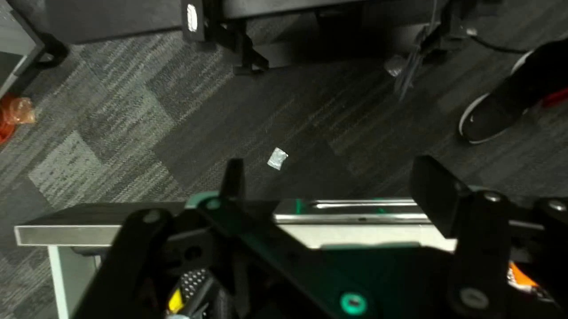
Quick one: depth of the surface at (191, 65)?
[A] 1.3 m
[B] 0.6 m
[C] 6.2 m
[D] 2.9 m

[A]

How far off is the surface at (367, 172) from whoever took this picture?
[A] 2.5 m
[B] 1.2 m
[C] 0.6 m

[B]

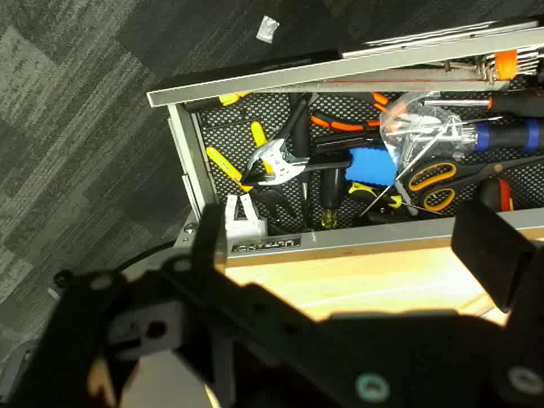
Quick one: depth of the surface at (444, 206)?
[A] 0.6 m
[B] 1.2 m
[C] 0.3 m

[A]

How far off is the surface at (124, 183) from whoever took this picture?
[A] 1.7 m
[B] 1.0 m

[A]

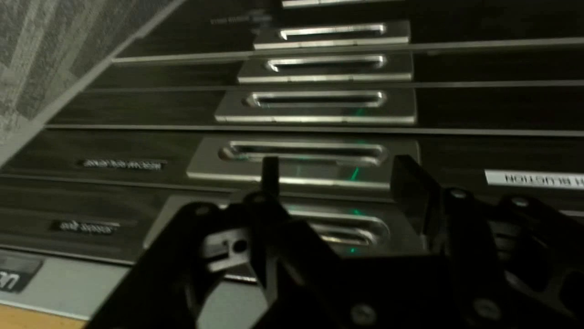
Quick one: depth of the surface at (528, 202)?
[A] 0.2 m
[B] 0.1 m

[B]

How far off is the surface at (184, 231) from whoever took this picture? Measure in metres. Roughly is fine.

0.1 m

